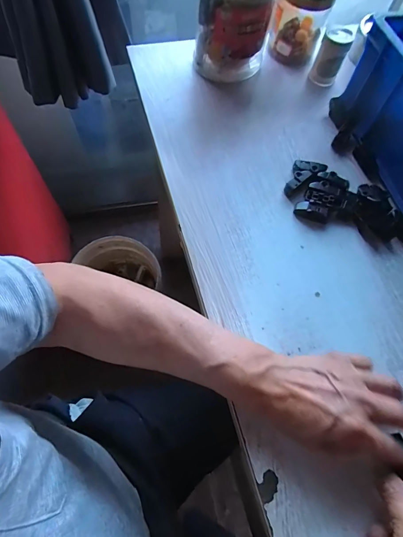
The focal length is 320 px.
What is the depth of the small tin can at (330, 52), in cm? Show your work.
Edges: (344, 26), (319, 86)
Actual size ~ 10.4 cm
Size in pixels = sqrt((344 - 319)**2 + (86 - 26)**2) = 65 px
Distance from the camera = focal length * actual size / size in pixels = 320 * 10.4 / 65 = 51.2 cm
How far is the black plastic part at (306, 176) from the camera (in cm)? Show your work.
Edges: (285, 196), (325, 164)
Actual size ~ 7.2 cm
Size in pixels = sqrt((325 - 285)**2 + (196 - 164)**2) = 51 px
Distance from the camera = focal length * actual size / size in pixels = 320 * 7.2 / 51 = 45.2 cm
